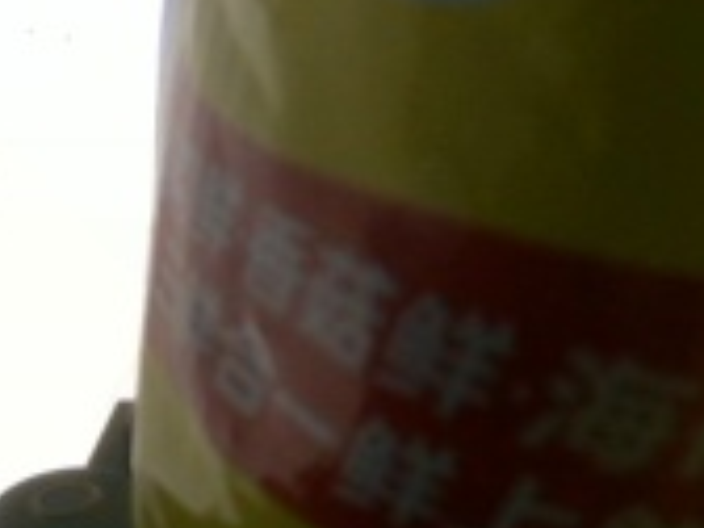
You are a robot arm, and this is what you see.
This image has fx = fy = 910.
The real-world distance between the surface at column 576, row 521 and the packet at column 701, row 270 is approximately 1.7 centimeters.
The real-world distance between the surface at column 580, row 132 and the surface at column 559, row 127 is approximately 0.1 centimeters.
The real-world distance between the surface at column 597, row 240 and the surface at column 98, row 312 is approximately 33.6 centimeters.
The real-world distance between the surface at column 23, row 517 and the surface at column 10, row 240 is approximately 25.5 centimeters.
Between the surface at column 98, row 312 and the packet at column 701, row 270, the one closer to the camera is the packet at column 701, row 270.
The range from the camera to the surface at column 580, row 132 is 4.7 centimeters.
